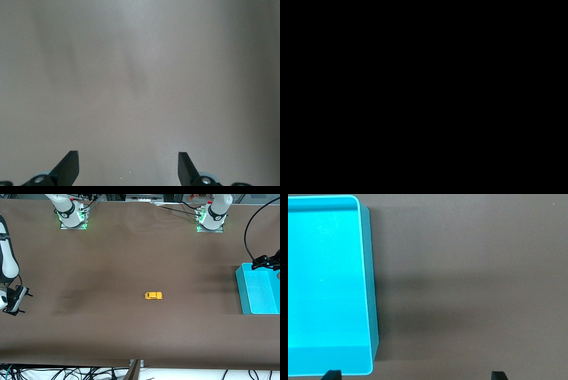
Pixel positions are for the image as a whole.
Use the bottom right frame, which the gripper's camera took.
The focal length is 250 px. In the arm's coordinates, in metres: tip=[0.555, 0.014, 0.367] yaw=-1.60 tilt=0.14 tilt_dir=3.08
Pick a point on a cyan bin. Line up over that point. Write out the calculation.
Cyan bin: at (367, 284)
Spot straight below the gripper: (429, 268)
Offset right in the image ≈ -0.108 m
Offset up in the image ≈ -0.009 m
Image right, in the arm's axes = (cos(yaw), sin(yaw)) = (cos(-1.60), sin(-1.60)) = (-0.029, -1.000)
Image up, in the arm's axes = (-sin(yaw), cos(yaw)) = (1.000, -0.029)
Move = offset right · image right + offset up · image up = -0.108 · (-0.029, -1.000) + (-0.009) · (1.000, -0.029) = (-0.006, 0.108) m
Goal = tip + move = (0.555, 0.014) + (-0.006, 0.108) = (0.549, 0.122) m
Length of the move = √((-0.006)² + 0.108²) = 0.108 m
Lined up before moving (within 0.02 m)? 0.108 ≥ 0.02, so no
